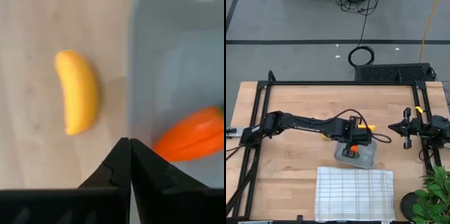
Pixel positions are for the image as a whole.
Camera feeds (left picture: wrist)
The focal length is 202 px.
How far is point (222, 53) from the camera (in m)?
0.175
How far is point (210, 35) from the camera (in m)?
0.178
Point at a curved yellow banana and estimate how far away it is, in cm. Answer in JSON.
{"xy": [77, 91], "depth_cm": 20.1}
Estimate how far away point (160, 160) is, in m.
0.078
